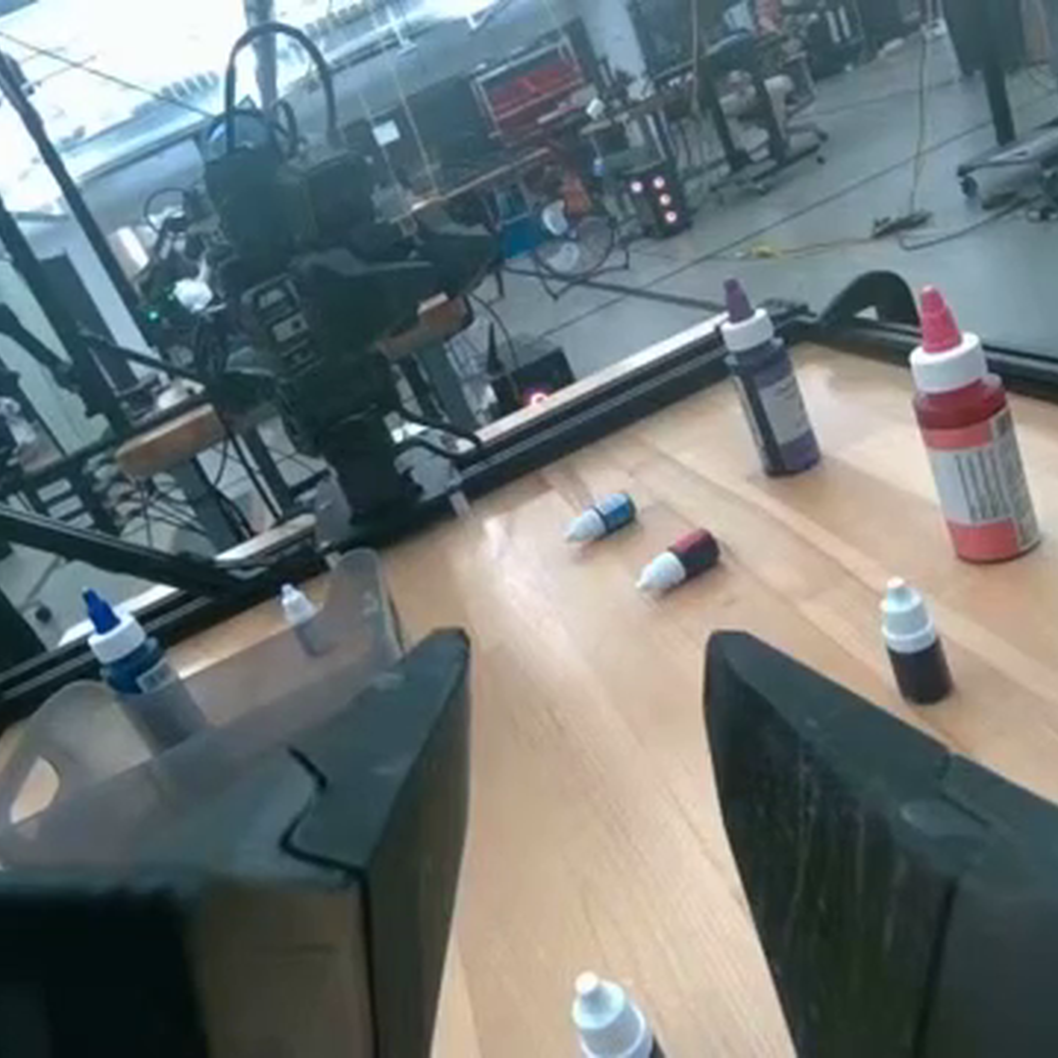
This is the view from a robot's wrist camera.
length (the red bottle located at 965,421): 4.6 inches.
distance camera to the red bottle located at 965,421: 15.0 inches.
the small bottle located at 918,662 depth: 13.4 inches.
